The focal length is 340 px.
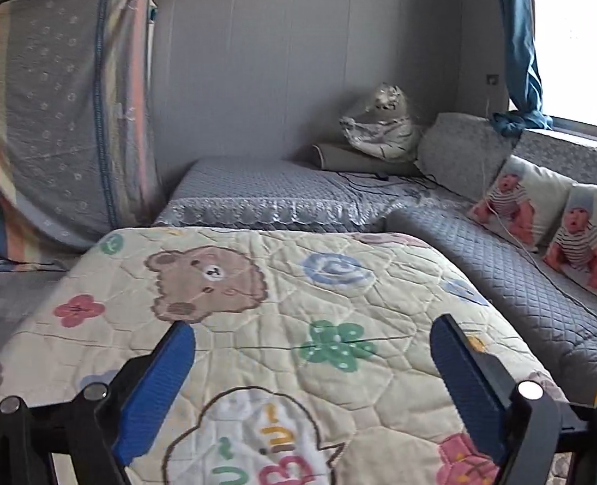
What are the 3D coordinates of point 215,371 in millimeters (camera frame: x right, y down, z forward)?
(-94, 144, 348)

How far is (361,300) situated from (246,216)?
916 mm

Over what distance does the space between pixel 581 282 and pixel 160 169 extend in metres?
2.377

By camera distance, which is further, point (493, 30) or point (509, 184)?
point (493, 30)

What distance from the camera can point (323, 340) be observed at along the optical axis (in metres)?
0.412

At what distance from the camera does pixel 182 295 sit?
0.478 m

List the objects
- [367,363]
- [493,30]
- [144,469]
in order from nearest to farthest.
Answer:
[144,469], [367,363], [493,30]

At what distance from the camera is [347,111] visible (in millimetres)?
2027

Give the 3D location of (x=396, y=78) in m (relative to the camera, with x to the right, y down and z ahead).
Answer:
(0.708, -1.198, 2.176)

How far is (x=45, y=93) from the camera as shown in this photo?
1.298 m

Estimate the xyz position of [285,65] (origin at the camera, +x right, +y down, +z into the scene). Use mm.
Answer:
(-93, -1172, 2012)

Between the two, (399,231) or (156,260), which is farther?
(399,231)

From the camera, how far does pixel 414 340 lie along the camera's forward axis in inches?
16.07

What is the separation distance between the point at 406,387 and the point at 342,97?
2185 mm

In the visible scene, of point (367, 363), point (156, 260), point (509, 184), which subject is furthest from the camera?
point (509, 184)

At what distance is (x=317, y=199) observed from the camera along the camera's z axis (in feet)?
4.693

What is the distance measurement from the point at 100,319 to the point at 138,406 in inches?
15.99

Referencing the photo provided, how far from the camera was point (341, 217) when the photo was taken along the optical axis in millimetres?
1414

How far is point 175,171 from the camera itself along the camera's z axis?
214.7 centimetres

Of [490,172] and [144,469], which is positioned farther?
[490,172]

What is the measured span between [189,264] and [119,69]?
142.5 centimetres

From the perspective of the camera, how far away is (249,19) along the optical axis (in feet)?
6.012

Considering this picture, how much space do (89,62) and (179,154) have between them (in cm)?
91.3
